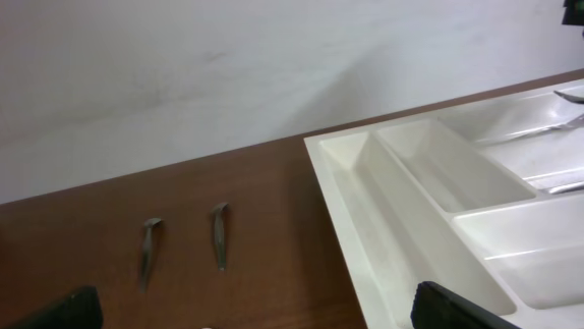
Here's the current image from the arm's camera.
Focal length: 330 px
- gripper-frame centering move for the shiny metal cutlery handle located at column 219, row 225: left 5.2 centimetres, down 16.3 centimetres
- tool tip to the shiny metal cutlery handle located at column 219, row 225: 33.5 centimetres
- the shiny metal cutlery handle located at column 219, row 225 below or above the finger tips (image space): above
